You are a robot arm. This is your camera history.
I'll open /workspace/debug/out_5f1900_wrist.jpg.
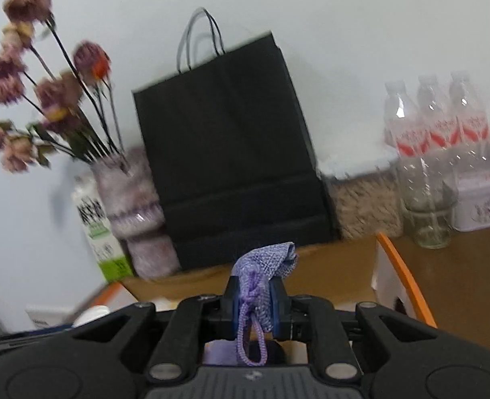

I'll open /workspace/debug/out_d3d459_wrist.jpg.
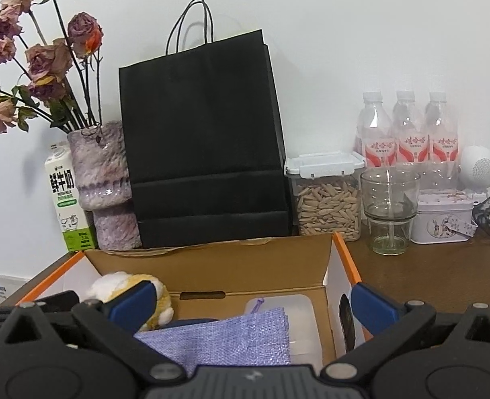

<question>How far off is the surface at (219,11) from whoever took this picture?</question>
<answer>477 mm</answer>
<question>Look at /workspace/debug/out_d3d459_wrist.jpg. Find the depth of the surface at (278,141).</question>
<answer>412 mm</answer>
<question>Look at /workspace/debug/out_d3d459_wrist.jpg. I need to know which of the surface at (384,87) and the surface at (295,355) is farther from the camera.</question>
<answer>the surface at (384,87)</answer>
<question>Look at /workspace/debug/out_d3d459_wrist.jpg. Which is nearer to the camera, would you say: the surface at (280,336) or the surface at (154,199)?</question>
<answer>the surface at (280,336)</answer>
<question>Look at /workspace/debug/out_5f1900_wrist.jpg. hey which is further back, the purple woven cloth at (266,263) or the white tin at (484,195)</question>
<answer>the white tin</answer>
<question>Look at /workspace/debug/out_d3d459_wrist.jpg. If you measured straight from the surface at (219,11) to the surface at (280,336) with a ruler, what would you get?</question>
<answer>534 mm</answer>
